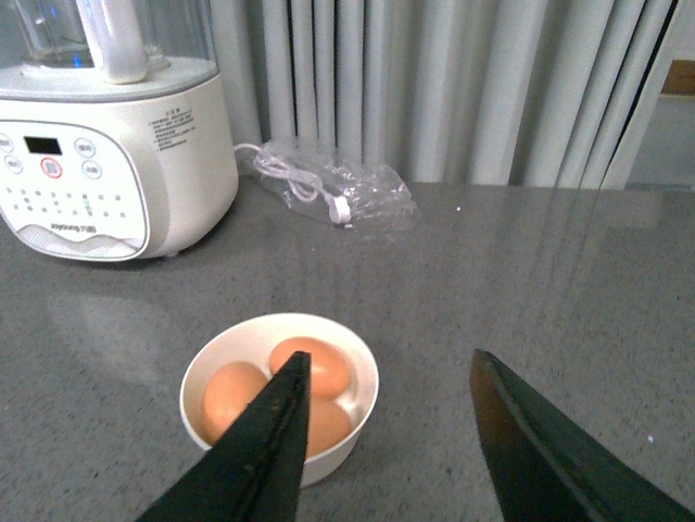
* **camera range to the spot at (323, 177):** 55 cm.
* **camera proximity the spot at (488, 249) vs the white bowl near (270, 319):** The white bowl near (270, 319).
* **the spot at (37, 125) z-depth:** 35 cm.
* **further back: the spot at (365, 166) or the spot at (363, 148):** The spot at (363, 148).
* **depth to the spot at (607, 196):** 62 cm.
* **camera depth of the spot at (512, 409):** 8 cm.
